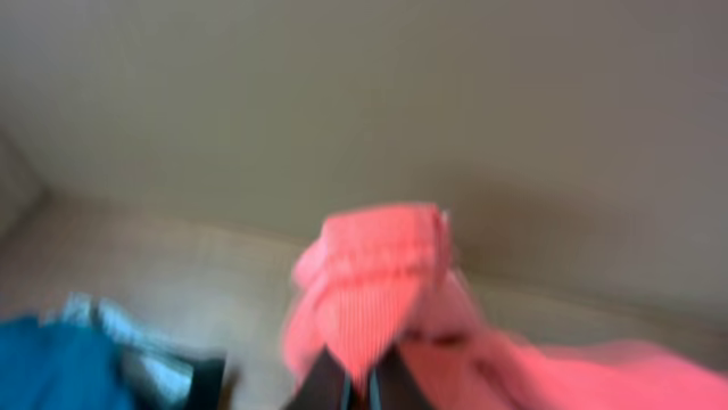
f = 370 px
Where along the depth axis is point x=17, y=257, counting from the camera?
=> about 556 millimetres
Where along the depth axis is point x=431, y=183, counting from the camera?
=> about 469 millimetres
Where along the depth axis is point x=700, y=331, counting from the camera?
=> about 602 millimetres
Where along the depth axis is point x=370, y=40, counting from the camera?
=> about 329 millimetres
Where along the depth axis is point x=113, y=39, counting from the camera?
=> about 378 millimetres
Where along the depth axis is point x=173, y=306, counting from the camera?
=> about 537 millimetres
